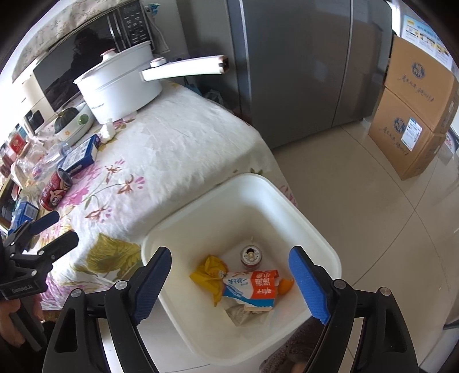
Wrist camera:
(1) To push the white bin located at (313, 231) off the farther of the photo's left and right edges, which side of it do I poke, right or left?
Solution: right
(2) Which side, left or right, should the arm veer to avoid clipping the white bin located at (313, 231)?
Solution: left
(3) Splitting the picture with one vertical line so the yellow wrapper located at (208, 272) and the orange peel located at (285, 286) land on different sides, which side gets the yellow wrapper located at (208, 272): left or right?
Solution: left
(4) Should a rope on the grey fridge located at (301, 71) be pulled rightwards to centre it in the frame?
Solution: no
